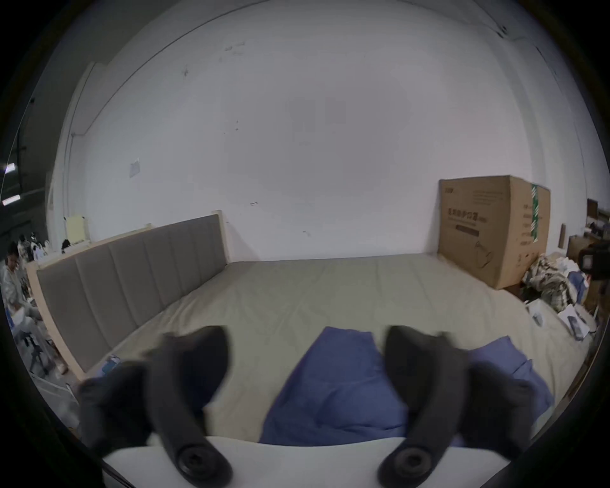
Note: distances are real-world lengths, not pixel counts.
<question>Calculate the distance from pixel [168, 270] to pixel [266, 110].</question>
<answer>112.0 centimeters</answer>
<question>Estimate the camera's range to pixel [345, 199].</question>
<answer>Maybe 106.2 centimeters.</answer>
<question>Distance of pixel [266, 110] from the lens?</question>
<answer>Close to 96.1 centimeters.</answer>
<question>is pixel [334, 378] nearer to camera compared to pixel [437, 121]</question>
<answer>yep</answer>
